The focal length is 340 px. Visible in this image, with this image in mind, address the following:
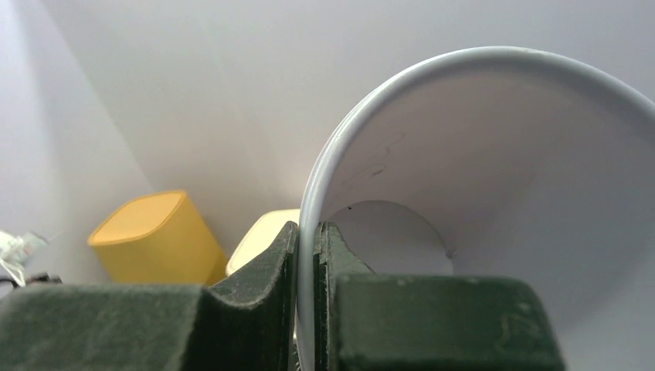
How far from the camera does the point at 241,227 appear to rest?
3.351 feet

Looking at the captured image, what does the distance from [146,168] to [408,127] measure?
3.299 ft

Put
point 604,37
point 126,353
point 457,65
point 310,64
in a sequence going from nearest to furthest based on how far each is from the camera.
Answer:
point 126,353
point 457,65
point 604,37
point 310,64

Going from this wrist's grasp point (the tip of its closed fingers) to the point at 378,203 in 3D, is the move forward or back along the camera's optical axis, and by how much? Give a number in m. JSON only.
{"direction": "forward", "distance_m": 0.094}

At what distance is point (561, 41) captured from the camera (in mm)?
545

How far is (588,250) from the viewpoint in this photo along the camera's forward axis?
0.623 feet

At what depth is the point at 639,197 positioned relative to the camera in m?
0.17

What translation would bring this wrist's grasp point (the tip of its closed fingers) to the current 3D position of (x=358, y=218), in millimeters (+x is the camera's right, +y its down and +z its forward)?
(29, 3, 85)

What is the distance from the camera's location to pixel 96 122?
0.88m

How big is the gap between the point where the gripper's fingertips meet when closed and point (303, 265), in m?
0.03

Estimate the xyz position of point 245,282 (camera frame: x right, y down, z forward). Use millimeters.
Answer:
(-19, 22, 78)

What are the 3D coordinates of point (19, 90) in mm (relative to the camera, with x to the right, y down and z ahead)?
(-674, -215, 725)

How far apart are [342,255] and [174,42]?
834 mm

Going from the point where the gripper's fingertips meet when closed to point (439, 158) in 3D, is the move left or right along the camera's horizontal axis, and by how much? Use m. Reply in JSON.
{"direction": "right", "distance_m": 0.080}

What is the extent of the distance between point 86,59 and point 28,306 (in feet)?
3.51

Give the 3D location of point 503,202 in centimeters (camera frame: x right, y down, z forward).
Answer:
(11.6, 0.9, 21.9)

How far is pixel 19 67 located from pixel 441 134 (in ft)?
3.08

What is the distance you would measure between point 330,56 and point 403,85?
0.57 m

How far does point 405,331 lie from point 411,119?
17.1cm

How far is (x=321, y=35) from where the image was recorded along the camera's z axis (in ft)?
2.19

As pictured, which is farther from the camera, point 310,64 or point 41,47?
point 41,47

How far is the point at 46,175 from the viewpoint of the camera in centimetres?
76.9

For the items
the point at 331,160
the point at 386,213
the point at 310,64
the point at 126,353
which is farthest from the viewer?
the point at 310,64

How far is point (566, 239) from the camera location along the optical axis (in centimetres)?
19.7

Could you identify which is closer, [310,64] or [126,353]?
[126,353]

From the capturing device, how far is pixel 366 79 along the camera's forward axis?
0.69 meters

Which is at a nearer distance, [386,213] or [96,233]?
[386,213]
